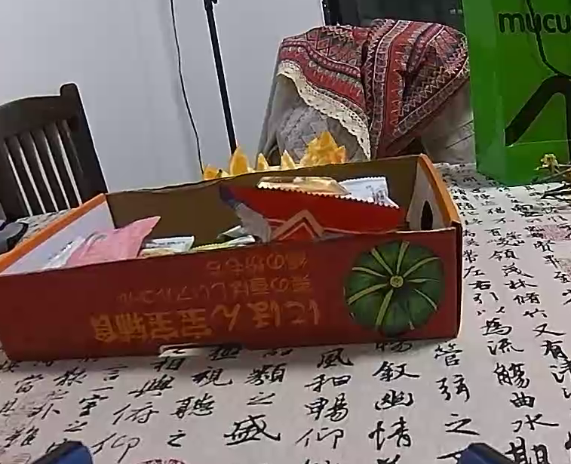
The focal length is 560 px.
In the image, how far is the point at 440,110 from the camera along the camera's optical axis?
1.27 metres

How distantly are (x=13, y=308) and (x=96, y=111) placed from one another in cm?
128.9

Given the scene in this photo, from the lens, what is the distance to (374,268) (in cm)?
32.0

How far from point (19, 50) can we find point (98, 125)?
398 mm

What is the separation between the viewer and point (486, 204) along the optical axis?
594 millimetres

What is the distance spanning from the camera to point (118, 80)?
1690mm

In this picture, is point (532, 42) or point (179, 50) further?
point (179, 50)

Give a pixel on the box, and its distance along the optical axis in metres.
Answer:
(201,314), 0.346 metres

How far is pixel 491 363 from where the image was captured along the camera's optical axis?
29.6 cm

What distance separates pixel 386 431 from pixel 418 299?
92 millimetres

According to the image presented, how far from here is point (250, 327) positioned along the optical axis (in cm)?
34.6

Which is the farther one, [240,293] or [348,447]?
[240,293]

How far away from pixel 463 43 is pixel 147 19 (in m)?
1.18

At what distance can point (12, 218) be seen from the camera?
105.7 cm

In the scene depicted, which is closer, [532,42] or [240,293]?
[240,293]

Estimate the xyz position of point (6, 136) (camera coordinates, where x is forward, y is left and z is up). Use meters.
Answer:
(1.067, 0.580, 0.216)

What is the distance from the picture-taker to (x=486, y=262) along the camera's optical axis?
0.43 metres

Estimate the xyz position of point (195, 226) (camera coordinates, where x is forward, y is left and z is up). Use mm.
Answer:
(573, 92, 6)
